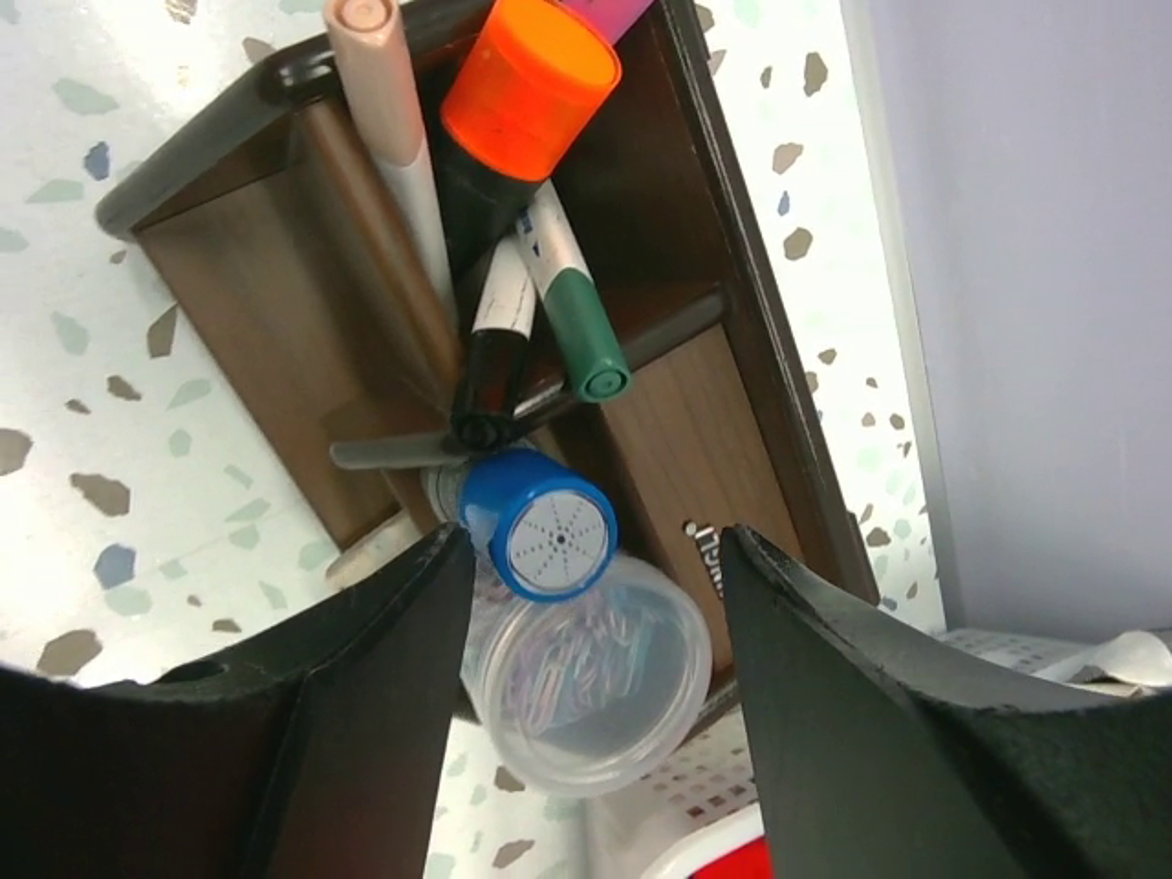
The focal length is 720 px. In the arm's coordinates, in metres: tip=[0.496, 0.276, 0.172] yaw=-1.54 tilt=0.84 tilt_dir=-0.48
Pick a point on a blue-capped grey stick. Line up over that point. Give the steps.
Blue-capped grey stick: pixel (546, 531)
Where the gripper would land: (592, 536)
Offset right in the picture ~ -0.010 m
Offset up in the picture ~ 0.002 m
Picture right, in the arm's axes = (cos(yaw), sin(yaw)) = (cos(-1.54), sin(-1.54)) = (0.031, -1.000)
Picture up, in the arm's axes = (-sin(yaw), cos(yaw)) = (1.000, 0.031)
Move = offset right * picture right + offset up * picture up = -0.010 * (0.031, -1.000) + 0.002 * (1.000, 0.031) = (0.002, 0.010) m
Goal = tip + move = (0.496, 0.276) + (0.002, 0.010) = (0.498, 0.286) m
Distance to move = sqrt(0.002**2 + 0.010**2) = 0.010 m
Lined up already (within 0.02 m)? 0.010 < 0.02, so yes
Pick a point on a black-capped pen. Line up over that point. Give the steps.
Black-capped pen: pixel (486, 394)
Where the gripper would land: (592, 536)
Offset right in the picture ~ -0.020 m
Offset up in the picture ~ 0.030 m
Picture right, in the arm's axes = (cos(yaw), sin(yaw)) = (cos(-1.54), sin(-1.54)) = (0.031, -1.000)
Picture up, in the arm's axes = (-sin(yaw), cos(yaw)) = (1.000, 0.031)
Move = offset right * picture right + offset up * picture up = -0.020 * (0.031, -1.000) + 0.030 * (1.000, 0.031) = (0.029, 0.021) m
Goal = tip + move = (0.496, 0.276) + (0.029, 0.021) = (0.525, 0.297) m
Distance to move = sqrt(0.029**2 + 0.021**2) = 0.036 m
Lined up already (within 0.02 m)? 0.036 >= 0.02, so no
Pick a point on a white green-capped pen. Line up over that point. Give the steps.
White green-capped pen: pixel (577, 312)
Where the gripper would land: (592, 536)
Offset right in the picture ~ 0.004 m
Offset up in the picture ~ 0.046 m
Picture right, in the arm's axes = (cos(yaw), sin(yaw)) = (cos(-1.54), sin(-1.54)) = (0.031, -1.000)
Picture up, in the arm's axes = (-sin(yaw), cos(yaw)) = (1.000, 0.031)
Move = offset right * picture right + offset up * picture up = 0.004 * (0.031, -1.000) + 0.046 * (1.000, 0.031) = (0.046, -0.003) m
Goal = tip + move = (0.496, 0.276) + (0.046, -0.003) = (0.542, 0.273) m
Distance to move = sqrt(0.046**2 + (-0.003)**2) = 0.046 m
Lined up already (within 0.02 m)? 0.046 >= 0.02, so no
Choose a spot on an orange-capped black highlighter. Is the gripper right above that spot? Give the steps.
Orange-capped black highlighter: pixel (531, 92)
Where the gripper would land: (592, 536)
Offset right in the picture ~ -0.009 m
Offset up in the picture ~ 0.087 m
Picture right, in the arm's axes = (cos(yaw), sin(yaw)) = (cos(-1.54), sin(-1.54)) = (0.031, -1.000)
Picture up, in the arm's axes = (-sin(yaw), cos(yaw)) = (1.000, 0.031)
Move = offset right * picture right + offset up * picture up = -0.009 * (0.031, -1.000) + 0.087 * (1.000, 0.031) = (0.087, 0.012) m
Goal = tip + move = (0.496, 0.276) + (0.087, 0.012) = (0.583, 0.288) m
Distance to move = sqrt(0.087**2 + 0.012**2) = 0.088 m
Lined up (within 0.02 m)? 0.088 >= 0.02, so no
